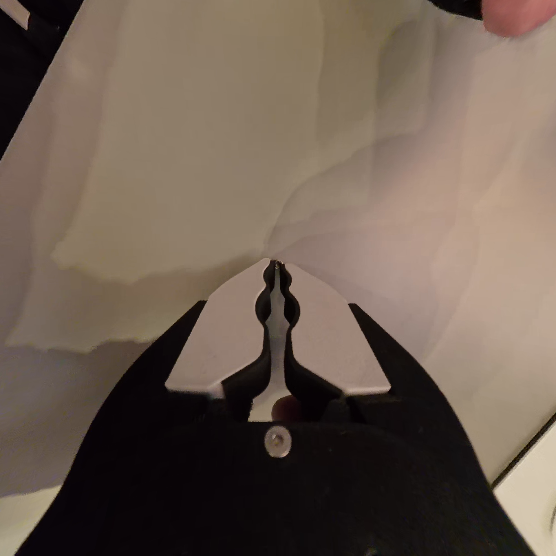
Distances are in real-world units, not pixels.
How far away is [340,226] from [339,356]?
0.094 metres

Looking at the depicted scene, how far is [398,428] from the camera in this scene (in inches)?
2.22

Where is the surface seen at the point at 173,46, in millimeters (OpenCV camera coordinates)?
(-58, -129, 130)

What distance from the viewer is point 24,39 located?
0.416 feet

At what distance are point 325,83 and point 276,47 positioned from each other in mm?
33

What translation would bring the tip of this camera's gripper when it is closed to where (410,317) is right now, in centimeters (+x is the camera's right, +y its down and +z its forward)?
(8.8, 3.4, 1.1)

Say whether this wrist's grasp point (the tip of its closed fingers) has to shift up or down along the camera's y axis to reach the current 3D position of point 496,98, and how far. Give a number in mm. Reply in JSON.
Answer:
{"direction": "up", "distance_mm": 99}

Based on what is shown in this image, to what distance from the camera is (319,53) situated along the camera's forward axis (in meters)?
0.132

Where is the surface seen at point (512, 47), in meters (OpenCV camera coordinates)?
(0.135, -0.133, 0.134)

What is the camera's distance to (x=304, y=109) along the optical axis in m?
0.137

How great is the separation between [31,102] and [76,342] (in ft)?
0.467

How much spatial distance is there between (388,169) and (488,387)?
164 mm

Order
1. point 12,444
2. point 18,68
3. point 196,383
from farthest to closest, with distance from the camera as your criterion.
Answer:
point 12,444, point 18,68, point 196,383

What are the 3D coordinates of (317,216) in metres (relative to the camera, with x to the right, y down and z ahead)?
(0.024, -0.038, 0.145)

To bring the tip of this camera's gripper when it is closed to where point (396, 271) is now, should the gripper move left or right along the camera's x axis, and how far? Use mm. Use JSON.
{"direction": "right", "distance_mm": 77}

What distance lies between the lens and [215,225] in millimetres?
144

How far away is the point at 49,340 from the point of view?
0.150 m

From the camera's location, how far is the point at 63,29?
0.422 feet

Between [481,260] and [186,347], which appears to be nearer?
[186,347]

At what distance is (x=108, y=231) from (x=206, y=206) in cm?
6.2

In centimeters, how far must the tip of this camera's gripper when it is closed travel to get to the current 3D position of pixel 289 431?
10.2

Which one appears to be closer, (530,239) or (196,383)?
(196,383)

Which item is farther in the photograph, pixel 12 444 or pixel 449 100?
pixel 12 444

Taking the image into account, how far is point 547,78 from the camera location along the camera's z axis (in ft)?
0.450

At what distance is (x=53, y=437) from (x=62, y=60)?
9.21 inches

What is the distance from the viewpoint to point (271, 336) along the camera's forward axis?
15.4 cm

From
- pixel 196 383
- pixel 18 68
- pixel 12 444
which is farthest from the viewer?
pixel 12 444
